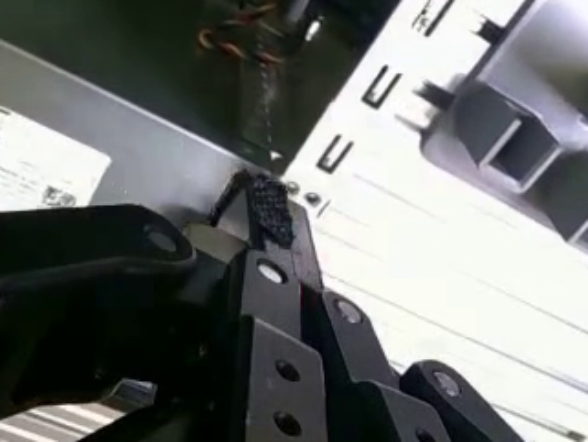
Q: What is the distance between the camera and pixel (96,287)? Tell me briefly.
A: The picture puts pixel (96,287) at a depth of 94 millimeters.
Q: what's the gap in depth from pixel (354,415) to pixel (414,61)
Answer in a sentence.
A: Along the optical axis, pixel (414,61) is offset behind pixel (354,415) by 90 millimeters.
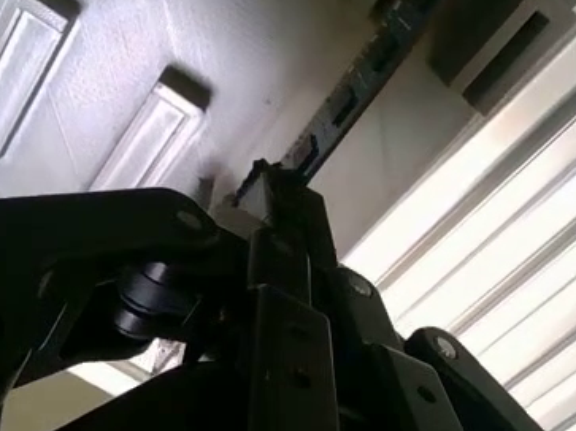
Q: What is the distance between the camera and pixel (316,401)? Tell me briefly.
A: The picture puts pixel (316,401) at a depth of 79 millimeters.
